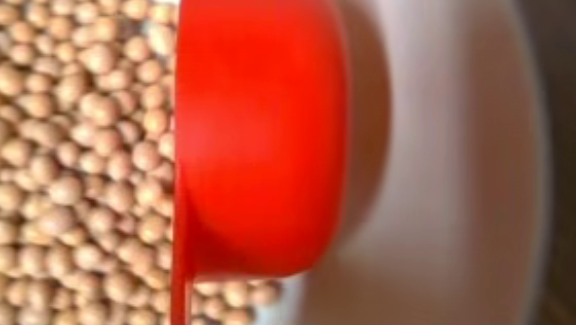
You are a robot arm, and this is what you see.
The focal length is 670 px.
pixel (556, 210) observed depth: 24 centimetres.
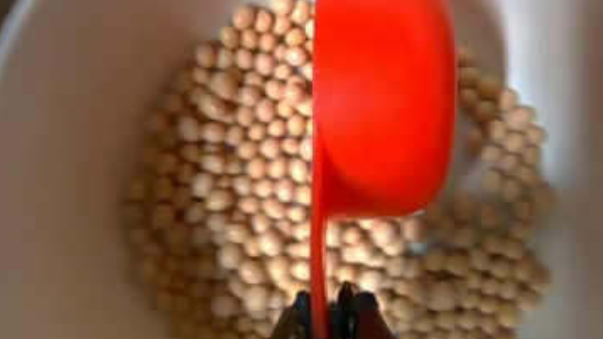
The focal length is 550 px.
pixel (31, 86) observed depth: 11 centimetres.
